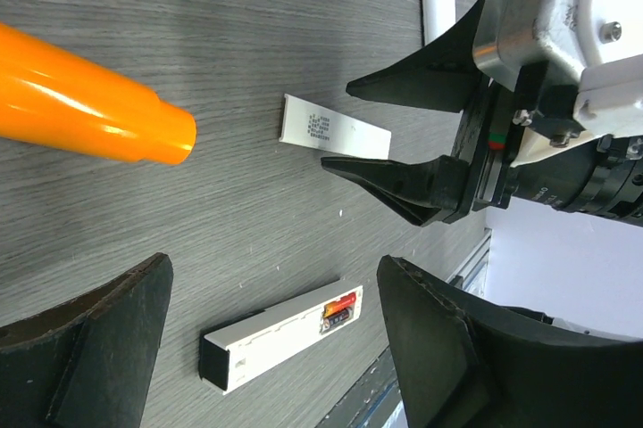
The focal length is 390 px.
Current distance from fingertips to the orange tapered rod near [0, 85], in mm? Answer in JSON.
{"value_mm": 103}

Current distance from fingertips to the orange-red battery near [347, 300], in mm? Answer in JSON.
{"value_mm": 166}

